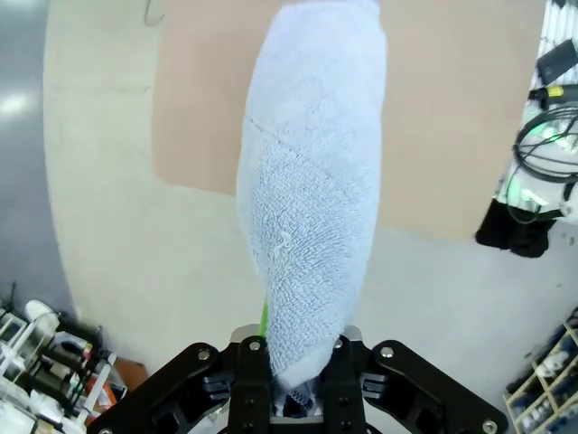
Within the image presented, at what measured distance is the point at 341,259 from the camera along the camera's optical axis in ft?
0.399

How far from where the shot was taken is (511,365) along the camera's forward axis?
214.5cm

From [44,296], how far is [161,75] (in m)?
2.339

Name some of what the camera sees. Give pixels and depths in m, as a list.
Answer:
- table (442, 108): 0.449 m

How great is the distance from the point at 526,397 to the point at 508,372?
47.0 cm

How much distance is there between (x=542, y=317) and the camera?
6.159 feet

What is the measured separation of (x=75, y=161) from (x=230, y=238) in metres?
0.917

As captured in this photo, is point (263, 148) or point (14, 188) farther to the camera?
point (14, 188)

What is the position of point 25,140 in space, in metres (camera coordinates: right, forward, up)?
(-1.466, 1.372, 0.446)

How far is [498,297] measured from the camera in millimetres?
1768

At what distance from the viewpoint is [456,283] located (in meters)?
1.709

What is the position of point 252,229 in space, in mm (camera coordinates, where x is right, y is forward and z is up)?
(-15, 137, -4)

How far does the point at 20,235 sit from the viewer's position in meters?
1.681

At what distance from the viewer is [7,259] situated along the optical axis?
1.800 metres

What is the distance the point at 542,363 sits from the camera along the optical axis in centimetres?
200.7

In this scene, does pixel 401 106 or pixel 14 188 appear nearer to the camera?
pixel 401 106

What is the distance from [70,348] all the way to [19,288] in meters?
0.649
